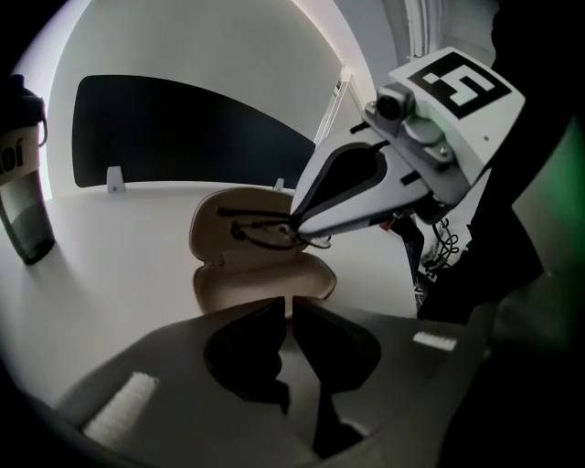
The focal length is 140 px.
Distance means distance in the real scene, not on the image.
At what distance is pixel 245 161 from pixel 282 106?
46.0 cm

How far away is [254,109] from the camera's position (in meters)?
0.318

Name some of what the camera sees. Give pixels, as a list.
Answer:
- open beige glasses case (265, 285)

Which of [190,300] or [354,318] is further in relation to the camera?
[190,300]

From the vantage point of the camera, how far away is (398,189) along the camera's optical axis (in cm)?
7.5

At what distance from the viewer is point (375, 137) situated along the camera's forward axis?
0.086 meters

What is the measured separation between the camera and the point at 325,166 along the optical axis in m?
0.107

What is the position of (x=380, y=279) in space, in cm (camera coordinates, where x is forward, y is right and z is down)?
(29.9, 22.0, 11.9)

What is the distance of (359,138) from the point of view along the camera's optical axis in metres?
0.093

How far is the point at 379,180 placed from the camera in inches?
3.24

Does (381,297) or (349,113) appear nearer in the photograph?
(381,297)

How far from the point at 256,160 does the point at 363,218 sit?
0.456 m

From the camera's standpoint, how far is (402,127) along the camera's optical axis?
68 millimetres

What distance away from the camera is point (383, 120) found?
0.075 meters

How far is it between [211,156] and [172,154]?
0.106m

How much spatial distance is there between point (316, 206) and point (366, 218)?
0.126 feet

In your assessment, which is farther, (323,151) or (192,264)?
(192,264)

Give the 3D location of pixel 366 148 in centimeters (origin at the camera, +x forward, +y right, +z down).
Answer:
(9.3, 6.0, -6.7)
